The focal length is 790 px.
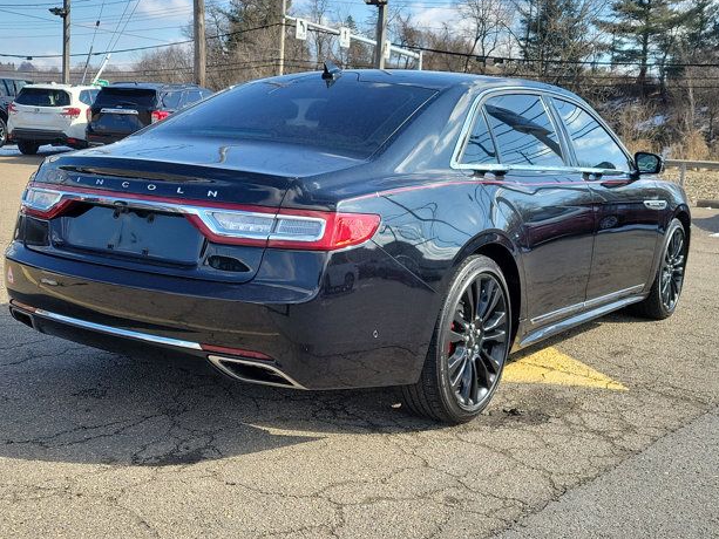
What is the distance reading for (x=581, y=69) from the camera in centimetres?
5871

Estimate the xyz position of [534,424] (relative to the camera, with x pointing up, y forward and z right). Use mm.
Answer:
(-737, 3762, 829)

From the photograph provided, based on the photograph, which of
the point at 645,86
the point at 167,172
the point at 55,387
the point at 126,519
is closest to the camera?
the point at 126,519

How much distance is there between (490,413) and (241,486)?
1482 mm

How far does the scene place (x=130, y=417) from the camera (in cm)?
349

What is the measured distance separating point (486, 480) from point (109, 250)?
69.4 inches

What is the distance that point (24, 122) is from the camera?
19.4m

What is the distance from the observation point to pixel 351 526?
266 cm

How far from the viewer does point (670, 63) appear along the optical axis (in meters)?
61.9

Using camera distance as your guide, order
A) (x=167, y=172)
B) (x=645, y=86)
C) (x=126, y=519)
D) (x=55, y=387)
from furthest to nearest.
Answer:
(x=645, y=86), (x=55, y=387), (x=167, y=172), (x=126, y=519)

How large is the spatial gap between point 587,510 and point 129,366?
2450 millimetres

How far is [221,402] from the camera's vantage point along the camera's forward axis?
375 centimetres

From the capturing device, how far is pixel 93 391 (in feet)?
12.4

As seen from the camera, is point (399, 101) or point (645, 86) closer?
point (399, 101)

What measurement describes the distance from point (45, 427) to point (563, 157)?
309cm

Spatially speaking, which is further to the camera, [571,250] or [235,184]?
[571,250]

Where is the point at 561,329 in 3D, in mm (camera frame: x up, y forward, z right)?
(-343, 4500, 1145)

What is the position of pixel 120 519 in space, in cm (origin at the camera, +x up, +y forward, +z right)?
(-82, 260, -79)

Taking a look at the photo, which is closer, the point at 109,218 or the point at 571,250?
the point at 109,218

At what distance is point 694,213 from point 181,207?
12957mm

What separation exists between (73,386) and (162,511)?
1.42 meters

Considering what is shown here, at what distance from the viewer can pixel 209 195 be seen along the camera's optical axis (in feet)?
9.71

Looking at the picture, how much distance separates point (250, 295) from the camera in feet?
9.50
